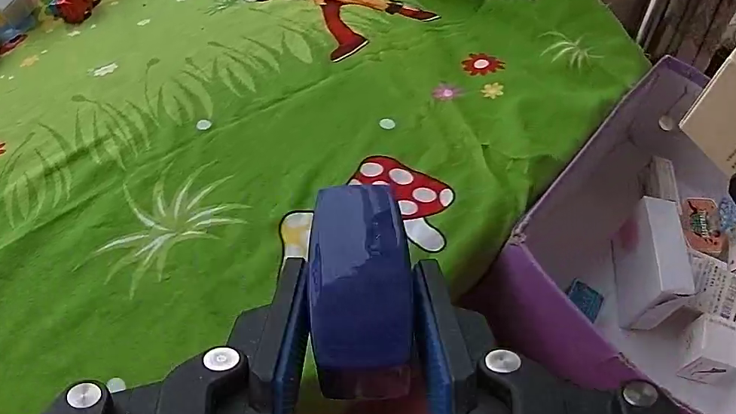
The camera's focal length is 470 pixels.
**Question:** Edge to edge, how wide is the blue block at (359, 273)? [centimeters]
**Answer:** about 2.3 cm

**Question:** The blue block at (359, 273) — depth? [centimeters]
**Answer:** about 9.9 cm

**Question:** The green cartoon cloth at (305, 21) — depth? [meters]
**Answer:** about 0.394 m

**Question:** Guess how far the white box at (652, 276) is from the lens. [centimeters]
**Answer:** about 28.2 cm

